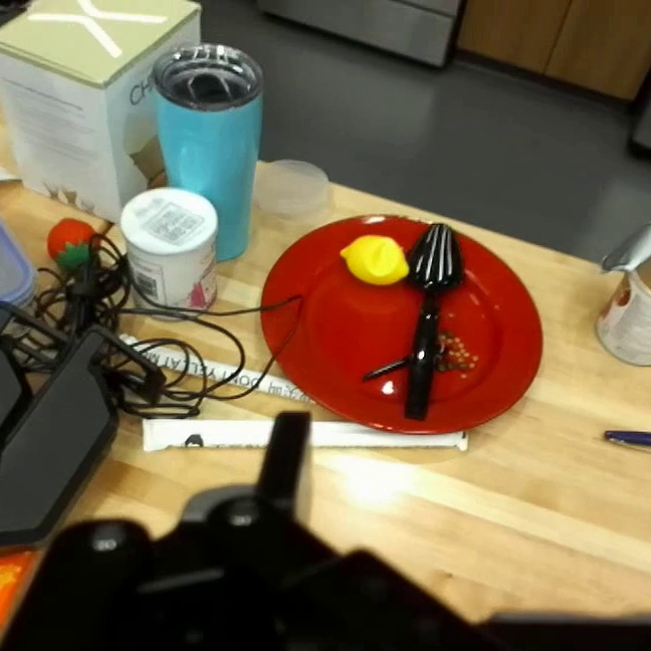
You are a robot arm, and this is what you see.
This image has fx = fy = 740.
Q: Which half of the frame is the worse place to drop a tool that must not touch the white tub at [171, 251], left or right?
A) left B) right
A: A)
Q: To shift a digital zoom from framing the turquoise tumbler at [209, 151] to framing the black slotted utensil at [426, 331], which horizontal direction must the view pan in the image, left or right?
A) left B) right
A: B)
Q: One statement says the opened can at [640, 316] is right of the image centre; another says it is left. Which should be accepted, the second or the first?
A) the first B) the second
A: A)
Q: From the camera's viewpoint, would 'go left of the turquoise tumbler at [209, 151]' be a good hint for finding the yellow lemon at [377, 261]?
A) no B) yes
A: A)
